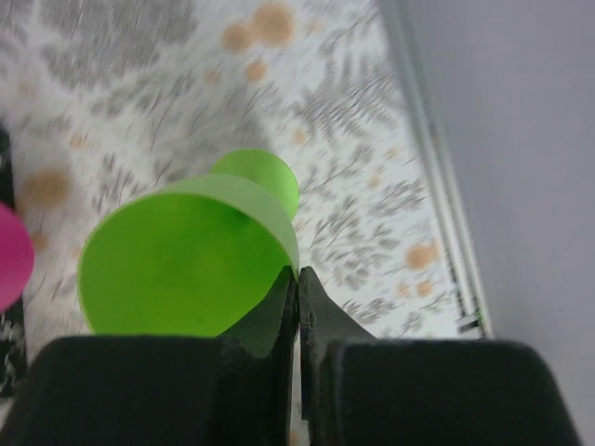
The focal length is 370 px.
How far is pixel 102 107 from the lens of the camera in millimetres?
354

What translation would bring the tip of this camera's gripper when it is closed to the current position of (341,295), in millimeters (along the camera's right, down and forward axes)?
(46, 56, 254)

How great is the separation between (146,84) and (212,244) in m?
0.251

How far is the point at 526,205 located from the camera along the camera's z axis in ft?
1.220

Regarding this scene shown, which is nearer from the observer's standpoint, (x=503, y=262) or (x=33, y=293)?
(x=33, y=293)

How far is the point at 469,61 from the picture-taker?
0.387m

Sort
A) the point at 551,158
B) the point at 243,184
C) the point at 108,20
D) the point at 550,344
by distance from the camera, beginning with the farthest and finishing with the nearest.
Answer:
1. the point at 550,344
2. the point at 108,20
3. the point at 551,158
4. the point at 243,184

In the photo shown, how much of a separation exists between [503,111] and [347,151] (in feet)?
0.532

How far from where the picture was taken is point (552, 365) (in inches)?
15.75

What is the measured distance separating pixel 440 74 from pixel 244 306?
385 millimetres

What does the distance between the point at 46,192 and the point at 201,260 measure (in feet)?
0.843

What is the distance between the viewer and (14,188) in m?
0.342

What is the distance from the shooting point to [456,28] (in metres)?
0.392

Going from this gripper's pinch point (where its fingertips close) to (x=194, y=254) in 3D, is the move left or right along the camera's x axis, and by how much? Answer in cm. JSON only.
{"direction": "left", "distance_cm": 5.3}

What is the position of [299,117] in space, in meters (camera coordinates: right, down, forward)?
(-0.001, -0.118, 0.391)

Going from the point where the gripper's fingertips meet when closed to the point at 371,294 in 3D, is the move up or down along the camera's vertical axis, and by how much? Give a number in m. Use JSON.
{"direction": "down", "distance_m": 0.057}

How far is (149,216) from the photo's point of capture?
15.3cm

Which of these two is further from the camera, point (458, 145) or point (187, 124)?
point (458, 145)

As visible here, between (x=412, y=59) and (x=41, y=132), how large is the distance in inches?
15.87

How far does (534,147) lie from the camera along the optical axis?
1.126 ft

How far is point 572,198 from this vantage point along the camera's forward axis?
1.054ft

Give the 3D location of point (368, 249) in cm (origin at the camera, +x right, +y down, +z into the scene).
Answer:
(7.6, 2.5, 40.8)

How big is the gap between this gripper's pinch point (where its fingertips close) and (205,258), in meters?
0.062

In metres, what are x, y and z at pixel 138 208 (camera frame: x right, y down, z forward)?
(-0.061, -0.007, 0.136)

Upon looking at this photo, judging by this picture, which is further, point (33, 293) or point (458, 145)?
point (458, 145)

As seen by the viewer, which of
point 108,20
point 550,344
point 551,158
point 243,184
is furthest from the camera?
point 550,344
